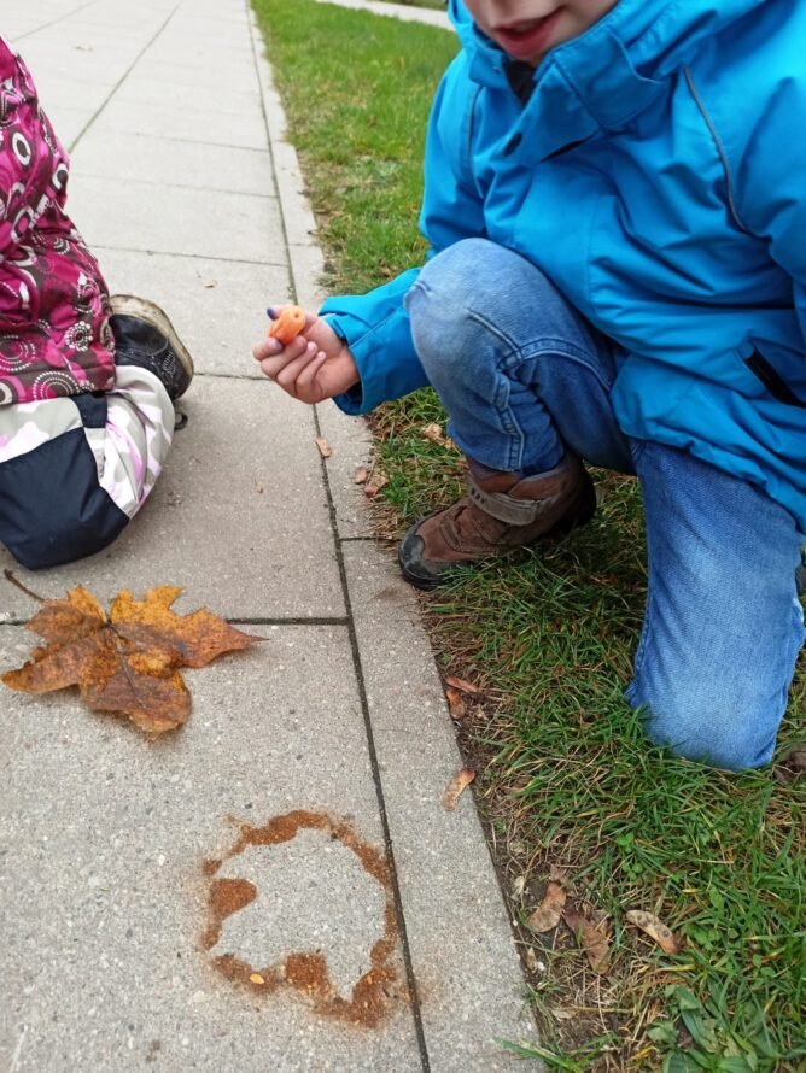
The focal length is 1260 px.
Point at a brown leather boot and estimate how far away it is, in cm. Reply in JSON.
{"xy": [497, 519], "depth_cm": 109.0}
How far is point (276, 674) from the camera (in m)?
1.002
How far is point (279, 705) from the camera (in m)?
0.976
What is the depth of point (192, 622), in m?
1.023
